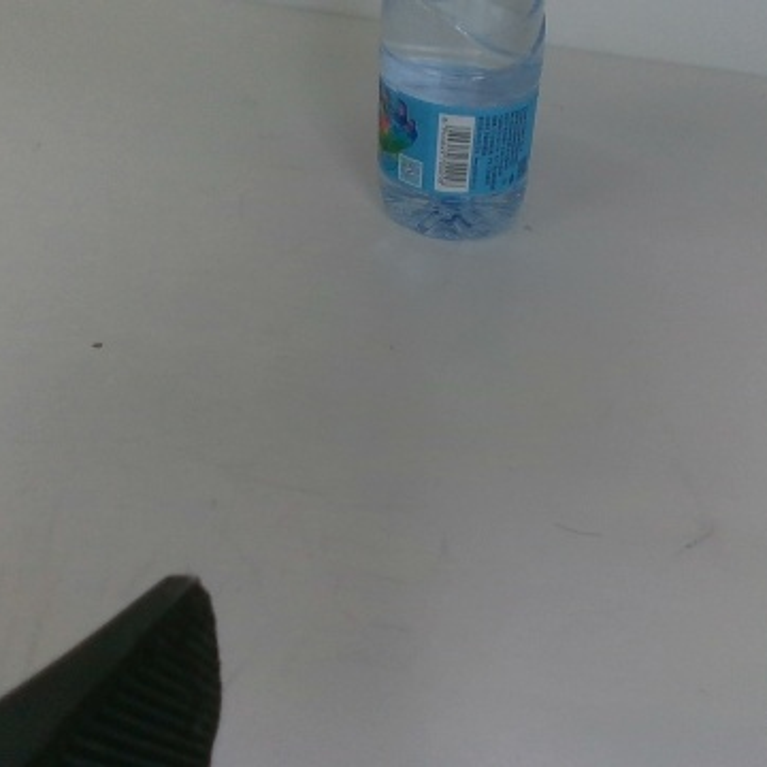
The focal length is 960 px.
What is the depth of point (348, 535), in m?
0.282
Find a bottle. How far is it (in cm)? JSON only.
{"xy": [461, 43], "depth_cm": 36.0}
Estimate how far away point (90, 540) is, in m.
0.273
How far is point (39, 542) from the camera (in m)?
0.271
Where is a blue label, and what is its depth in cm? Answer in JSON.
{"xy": [450, 148], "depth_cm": 37.1}
